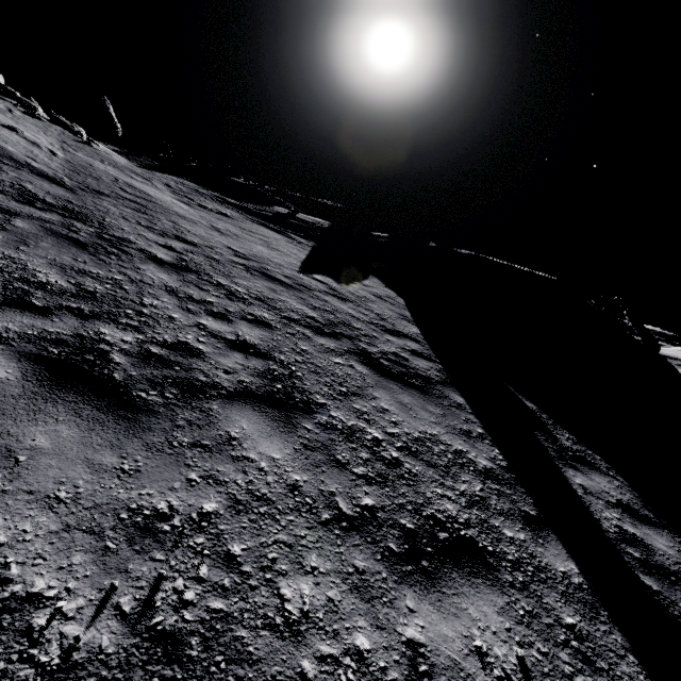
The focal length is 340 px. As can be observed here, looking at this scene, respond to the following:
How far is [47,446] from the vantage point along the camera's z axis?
7.45 ft

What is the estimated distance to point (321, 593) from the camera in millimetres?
2123

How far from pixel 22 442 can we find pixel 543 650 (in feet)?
12.5

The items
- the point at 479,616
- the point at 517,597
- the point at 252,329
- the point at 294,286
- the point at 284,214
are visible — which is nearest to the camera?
the point at 479,616

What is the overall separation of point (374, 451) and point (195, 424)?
1.82 m

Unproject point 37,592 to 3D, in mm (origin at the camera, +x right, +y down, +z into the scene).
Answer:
(-1435, 1193, 1614)

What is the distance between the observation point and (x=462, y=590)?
2547mm

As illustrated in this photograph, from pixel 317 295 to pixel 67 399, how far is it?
6.33 m

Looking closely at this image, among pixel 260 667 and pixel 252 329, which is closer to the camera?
pixel 260 667

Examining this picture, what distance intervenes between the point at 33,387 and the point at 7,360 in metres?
0.43

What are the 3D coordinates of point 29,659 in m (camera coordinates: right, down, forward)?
(-1.30, 1.33, 1.42)

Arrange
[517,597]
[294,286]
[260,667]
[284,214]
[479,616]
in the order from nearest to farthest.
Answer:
[260,667]
[479,616]
[517,597]
[294,286]
[284,214]

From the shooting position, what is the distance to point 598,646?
258cm

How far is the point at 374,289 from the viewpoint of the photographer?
39.9 ft

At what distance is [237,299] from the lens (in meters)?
6.15

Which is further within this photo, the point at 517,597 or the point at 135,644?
the point at 517,597

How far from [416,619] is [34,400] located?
3.12 meters

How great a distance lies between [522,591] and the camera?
2764 millimetres

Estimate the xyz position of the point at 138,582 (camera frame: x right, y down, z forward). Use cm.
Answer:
(-107, 128, 180)

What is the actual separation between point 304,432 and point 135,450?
1505 mm

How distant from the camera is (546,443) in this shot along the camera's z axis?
5762 mm

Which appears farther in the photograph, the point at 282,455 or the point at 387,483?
the point at 387,483

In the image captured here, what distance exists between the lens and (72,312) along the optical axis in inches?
149
